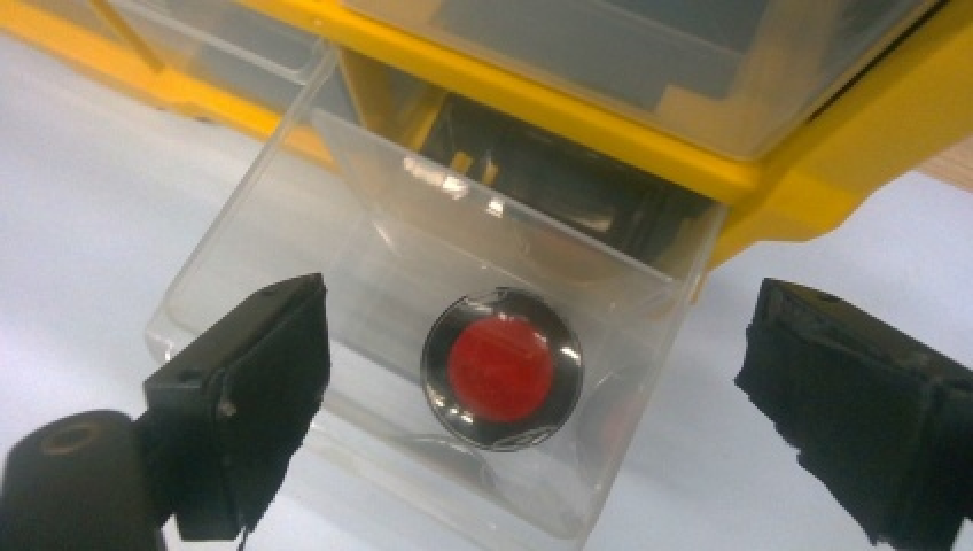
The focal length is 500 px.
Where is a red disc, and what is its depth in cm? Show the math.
Position in the image: (501, 363)
Opposite edges: (500, 315), (500, 421)
Size in the image = 421 − 315 = 106 px
Physical size ≈ 4.0 cm
Distance = focal length × physical size ÷ size in the image = 500 × 4.0 ÷ 106 = 18.9 cm
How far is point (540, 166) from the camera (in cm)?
22.7
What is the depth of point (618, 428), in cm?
12.2
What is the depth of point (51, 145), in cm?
25.1
